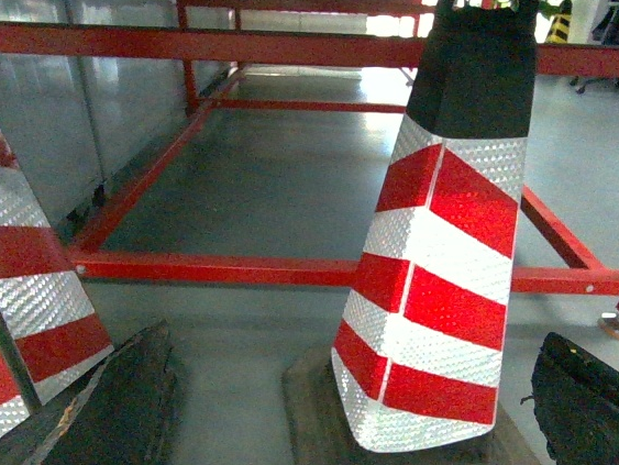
Out of point (107,343) and point (61,259), the one further from the camera is point (107,343).
The camera sees point (271,418) at a depth of 72.2 centimeters.
Point (382,453) appears at a camera distance of 58.7 centimeters.
Point (265,424) lies at roughly 71.2 centimeters from the camera.
